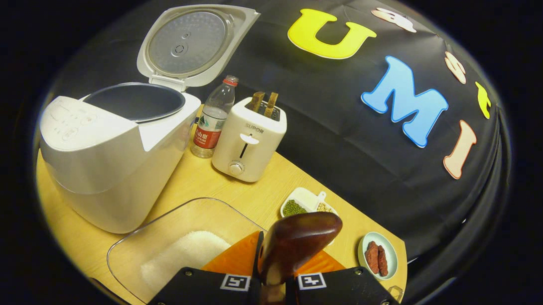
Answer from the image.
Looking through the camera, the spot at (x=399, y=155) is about 18.4 in away.
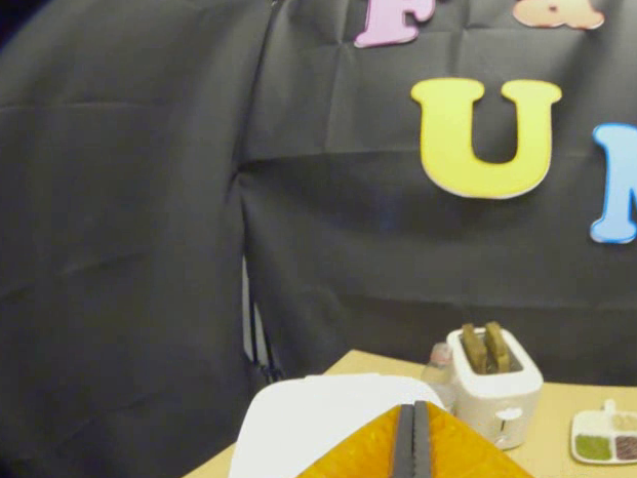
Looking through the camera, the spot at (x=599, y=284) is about 22.0 in away.
